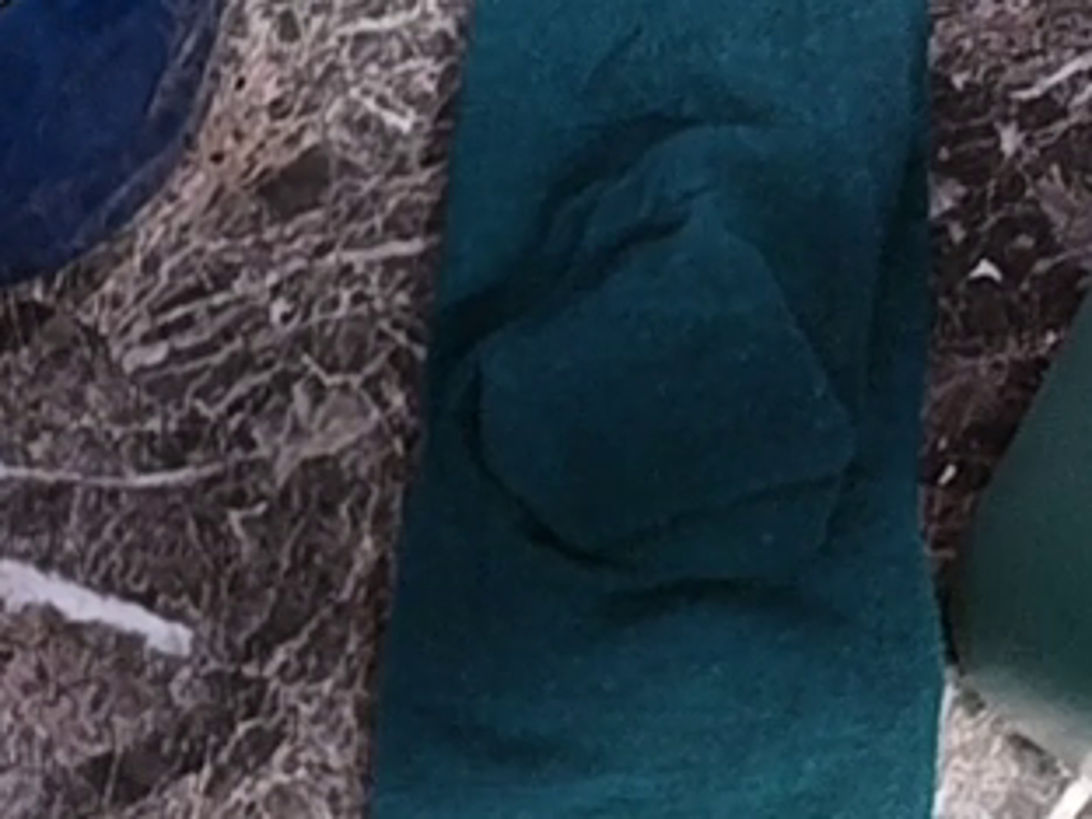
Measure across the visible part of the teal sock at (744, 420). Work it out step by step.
True span ~ 7.1 cm
Opposite edges: (427, 396), (919, 434)
Span in the image = sqrt((919 - 427)**2 + (434 - 396)**2) = 493 px
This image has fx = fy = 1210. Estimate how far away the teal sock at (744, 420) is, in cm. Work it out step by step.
Distance = focal length * true span / span in the image = 1210 * 7.1 / 493 = 17.4 cm
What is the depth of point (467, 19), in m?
0.186
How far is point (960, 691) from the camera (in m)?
0.177
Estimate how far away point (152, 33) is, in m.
0.119
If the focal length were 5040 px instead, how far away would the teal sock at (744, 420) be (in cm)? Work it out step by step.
Distance = focal length * true span / span in the image = 5040 * 7.1 / 493 = 72.6 cm
